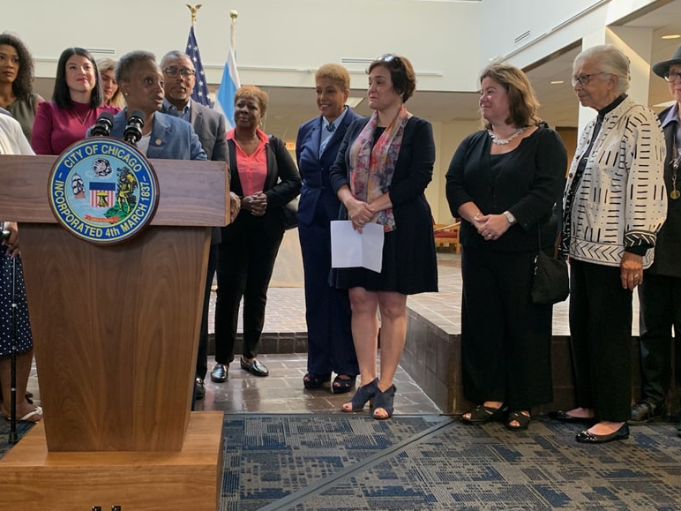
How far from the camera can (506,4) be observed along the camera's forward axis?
9.15 m

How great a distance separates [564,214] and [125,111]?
186cm

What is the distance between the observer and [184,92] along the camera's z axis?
292 centimetres

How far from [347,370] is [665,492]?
5.29 ft

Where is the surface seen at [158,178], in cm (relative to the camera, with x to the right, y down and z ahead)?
(-51, -21, 183)

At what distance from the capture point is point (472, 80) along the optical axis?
407 inches

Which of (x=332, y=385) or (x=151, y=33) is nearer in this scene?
(x=332, y=385)

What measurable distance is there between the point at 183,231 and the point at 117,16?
8709 mm

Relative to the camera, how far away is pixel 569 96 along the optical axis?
36.5 feet

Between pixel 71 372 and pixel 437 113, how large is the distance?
11.9m

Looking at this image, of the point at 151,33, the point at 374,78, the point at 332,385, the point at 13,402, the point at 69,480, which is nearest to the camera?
the point at 69,480

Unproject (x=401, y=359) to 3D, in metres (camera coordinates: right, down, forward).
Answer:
(0.38, 0.64, 4.05)

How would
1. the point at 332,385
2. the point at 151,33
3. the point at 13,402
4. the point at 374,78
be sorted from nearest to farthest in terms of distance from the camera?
the point at 13,402 → the point at 374,78 → the point at 332,385 → the point at 151,33

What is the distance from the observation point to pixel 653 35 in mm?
7080

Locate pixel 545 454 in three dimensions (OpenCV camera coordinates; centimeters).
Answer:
(81, 78, 258)

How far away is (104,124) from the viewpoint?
1939mm

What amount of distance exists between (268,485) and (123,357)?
2.21 feet

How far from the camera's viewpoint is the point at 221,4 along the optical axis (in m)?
9.67

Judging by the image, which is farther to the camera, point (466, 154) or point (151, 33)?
point (151, 33)

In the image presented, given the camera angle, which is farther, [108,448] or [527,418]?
[527,418]

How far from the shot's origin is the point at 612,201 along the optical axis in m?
2.65

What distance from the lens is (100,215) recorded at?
70.9 inches

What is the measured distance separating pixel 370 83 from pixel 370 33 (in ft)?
24.5
